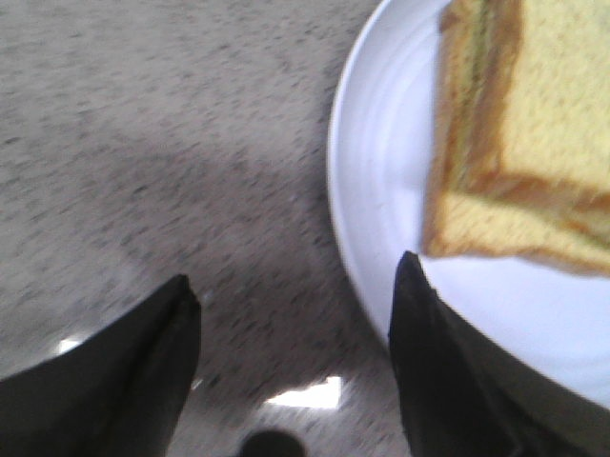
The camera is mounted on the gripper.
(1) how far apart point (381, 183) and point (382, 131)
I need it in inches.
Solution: Approx. 0.9 inches.
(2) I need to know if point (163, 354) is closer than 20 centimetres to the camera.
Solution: Yes.
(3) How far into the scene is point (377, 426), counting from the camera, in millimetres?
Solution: Approx. 194 millimetres.
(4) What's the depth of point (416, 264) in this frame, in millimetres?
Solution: Approx. 116 millimetres.
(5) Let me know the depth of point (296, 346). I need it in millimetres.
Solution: Approx. 195 millimetres.
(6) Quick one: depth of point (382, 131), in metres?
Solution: Approx. 0.208 metres.
